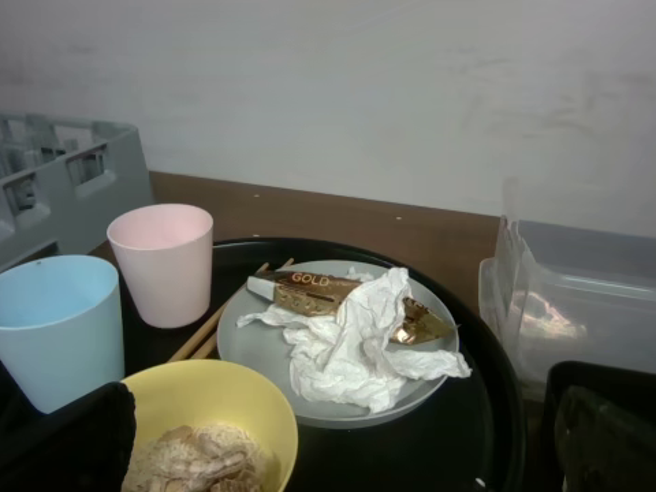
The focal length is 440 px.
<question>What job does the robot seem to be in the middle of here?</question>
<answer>It seems to be clearing used dishes and trash from a tray.</answer>
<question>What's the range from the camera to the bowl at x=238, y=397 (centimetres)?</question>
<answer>approx. 26.9 centimeters</answer>
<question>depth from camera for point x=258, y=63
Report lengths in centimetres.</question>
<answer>approx. 58.3 centimeters</answer>
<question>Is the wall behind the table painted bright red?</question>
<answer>No, it's whitish.</answer>
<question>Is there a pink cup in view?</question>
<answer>Yes, there is.</answer>
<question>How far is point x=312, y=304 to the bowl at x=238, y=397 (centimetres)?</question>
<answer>approx. 10.6 centimeters</answer>
